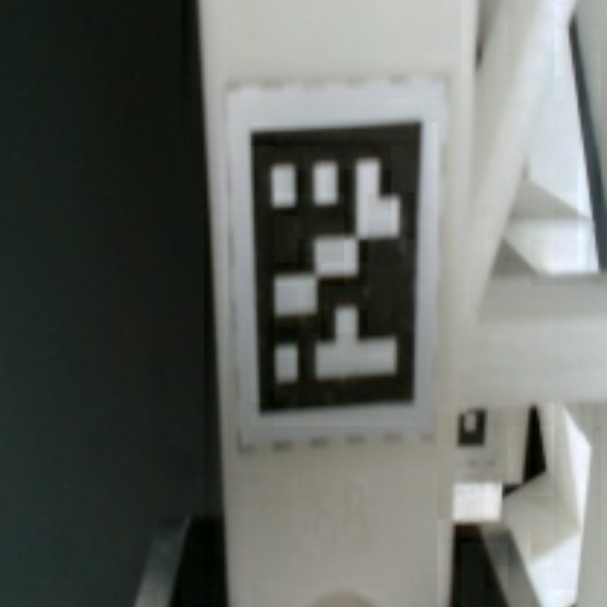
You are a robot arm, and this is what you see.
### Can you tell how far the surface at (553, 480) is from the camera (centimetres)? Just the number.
22.2

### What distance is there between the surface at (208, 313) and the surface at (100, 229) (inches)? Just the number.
2.0

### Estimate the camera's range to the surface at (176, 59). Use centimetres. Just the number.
19.5

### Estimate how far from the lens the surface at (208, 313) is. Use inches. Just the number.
8.4

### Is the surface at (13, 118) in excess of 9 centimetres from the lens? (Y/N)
Y.

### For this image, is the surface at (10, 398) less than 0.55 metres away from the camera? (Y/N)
Y.

